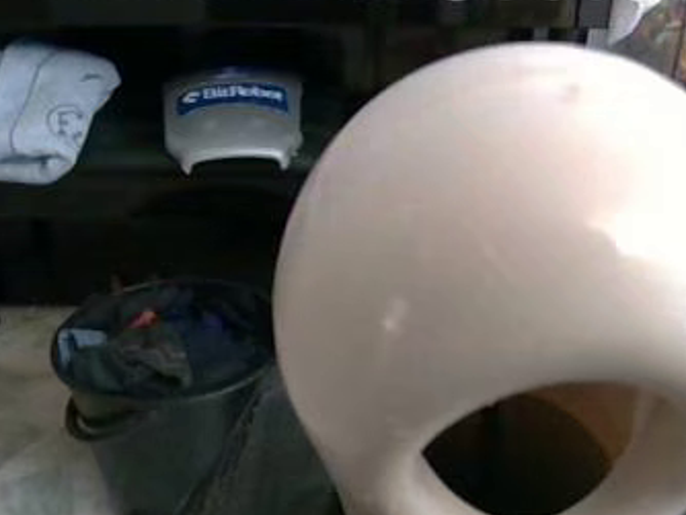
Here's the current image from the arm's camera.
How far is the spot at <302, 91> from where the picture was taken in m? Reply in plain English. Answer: Roughly 1.208 metres from the viewpoint.
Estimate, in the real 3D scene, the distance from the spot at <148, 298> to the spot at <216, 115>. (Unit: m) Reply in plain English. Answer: Estimated: 0.248 metres.
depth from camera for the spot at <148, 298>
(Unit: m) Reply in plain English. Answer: Approximately 1.089 metres.
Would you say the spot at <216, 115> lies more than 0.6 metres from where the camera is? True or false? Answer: true
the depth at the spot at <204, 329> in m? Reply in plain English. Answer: Around 1.043 metres.
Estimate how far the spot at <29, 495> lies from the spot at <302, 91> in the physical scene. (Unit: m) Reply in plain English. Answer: Looks like 0.672 metres.
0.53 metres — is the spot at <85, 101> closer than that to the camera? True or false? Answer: false
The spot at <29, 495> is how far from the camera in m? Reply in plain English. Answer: 1.147 metres.
